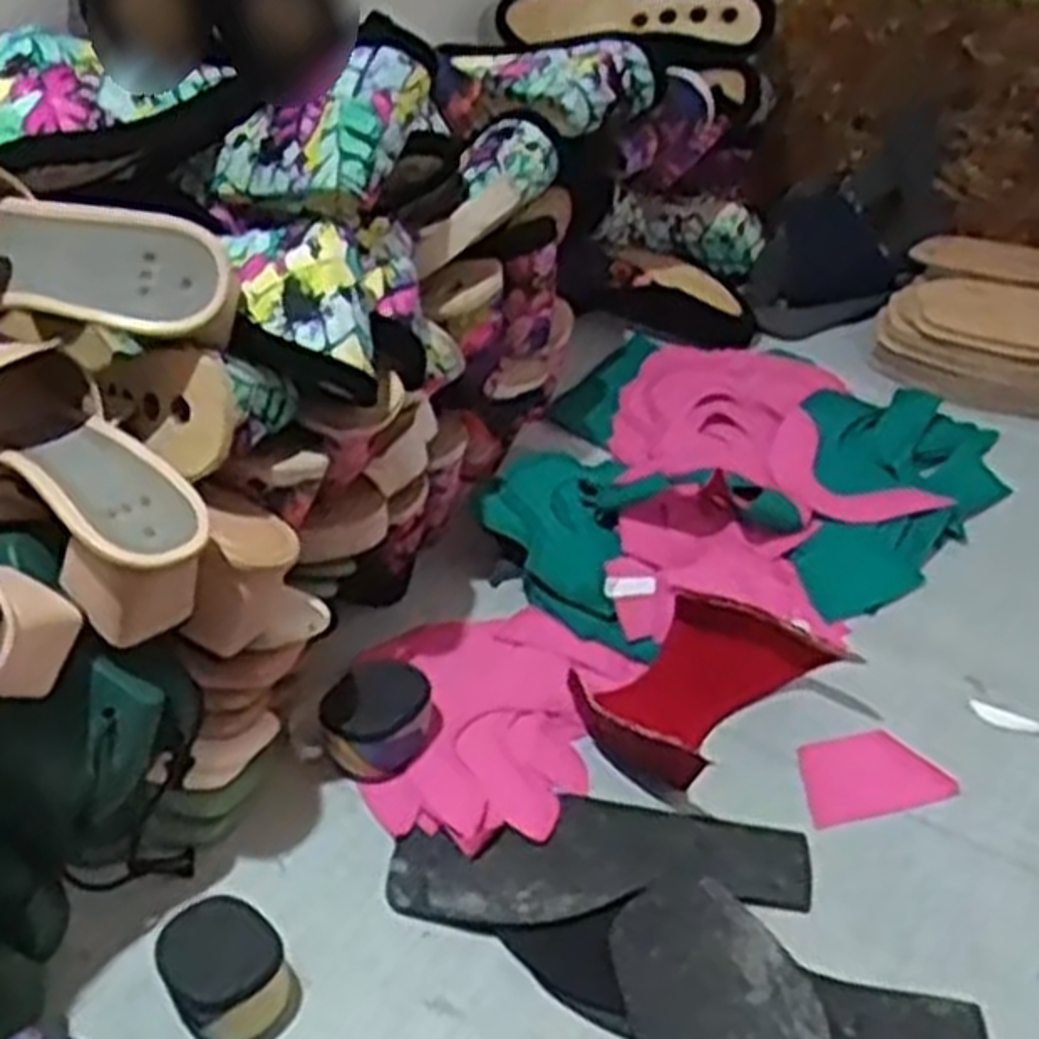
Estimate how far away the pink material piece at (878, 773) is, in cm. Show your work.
Opposite edges: (810, 817), (957, 783)
Real size ≈ 8.2 cm
Size in pixels = √((957 - 810)² + (817 - 783)²) = 151 px
Focal length ≈ 1280 px
Distance = focal length · real size / size in pixels = 1280 · 8.2 / 151 = 69.5 cm
